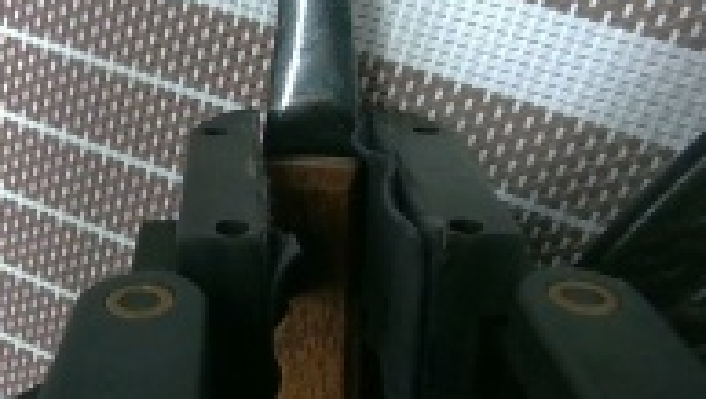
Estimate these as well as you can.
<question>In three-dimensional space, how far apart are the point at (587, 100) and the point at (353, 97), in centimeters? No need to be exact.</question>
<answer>3 cm</answer>
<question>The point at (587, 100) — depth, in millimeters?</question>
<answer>98 mm</answer>
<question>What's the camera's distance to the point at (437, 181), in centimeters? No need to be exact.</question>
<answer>8 cm</answer>
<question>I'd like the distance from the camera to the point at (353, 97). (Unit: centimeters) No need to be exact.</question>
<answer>9 cm</answer>
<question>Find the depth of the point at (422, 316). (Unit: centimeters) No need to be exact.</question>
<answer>8 cm</answer>
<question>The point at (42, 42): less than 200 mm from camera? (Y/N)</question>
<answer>Y</answer>
